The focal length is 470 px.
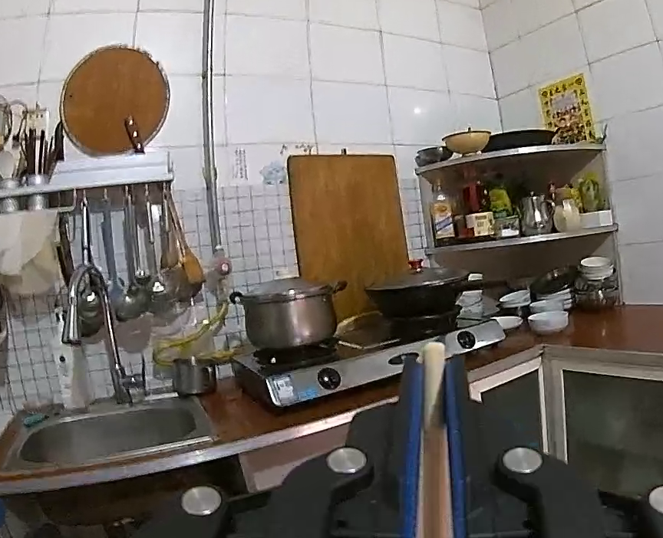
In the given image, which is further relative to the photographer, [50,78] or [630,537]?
[50,78]

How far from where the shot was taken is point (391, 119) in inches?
70.31

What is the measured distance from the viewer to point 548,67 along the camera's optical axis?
5.728 ft

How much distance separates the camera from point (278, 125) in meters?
1.582

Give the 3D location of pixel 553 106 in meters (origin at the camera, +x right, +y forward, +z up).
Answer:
(0.920, 1.756, 0.692)

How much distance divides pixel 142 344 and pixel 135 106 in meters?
0.723

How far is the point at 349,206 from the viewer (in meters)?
1.665

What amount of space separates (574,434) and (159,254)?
136.1 cm

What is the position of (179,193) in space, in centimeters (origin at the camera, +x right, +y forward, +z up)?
(-48.5, 143.1, 22.9)

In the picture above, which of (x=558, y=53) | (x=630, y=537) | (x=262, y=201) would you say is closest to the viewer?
(x=630, y=537)

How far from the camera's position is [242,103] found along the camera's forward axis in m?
1.526

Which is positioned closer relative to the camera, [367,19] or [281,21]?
[281,21]

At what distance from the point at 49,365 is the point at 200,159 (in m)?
0.810

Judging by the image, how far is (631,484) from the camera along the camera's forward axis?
1065 mm

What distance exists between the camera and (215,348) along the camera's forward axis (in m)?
1.434

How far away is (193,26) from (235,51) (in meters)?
0.184

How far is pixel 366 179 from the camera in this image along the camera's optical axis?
5.576 feet

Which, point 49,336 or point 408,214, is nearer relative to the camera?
point 49,336

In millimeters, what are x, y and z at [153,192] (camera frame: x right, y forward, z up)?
(-546, 1352, 220)

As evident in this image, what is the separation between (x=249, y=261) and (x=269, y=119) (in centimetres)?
48.7

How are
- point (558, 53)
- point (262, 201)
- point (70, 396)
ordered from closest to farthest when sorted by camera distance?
point (70, 396) < point (262, 201) < point (558, 53)

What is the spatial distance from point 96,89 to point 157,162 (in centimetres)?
33.1

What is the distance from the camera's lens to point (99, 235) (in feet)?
4.207
